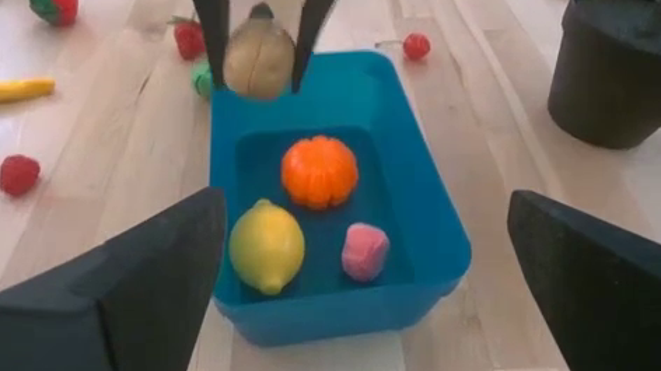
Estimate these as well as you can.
Relative to where the yellow lemon is in the frame, is the orange pumpkin up or down? -> up
Alignment check: must the yellow lemon move left or right in the picture to be in line with the fixed gripper? -> right
Hey, the gripper's getting a bit close to the orange pumpkin — which way should it scoot sideways to back off? -> right
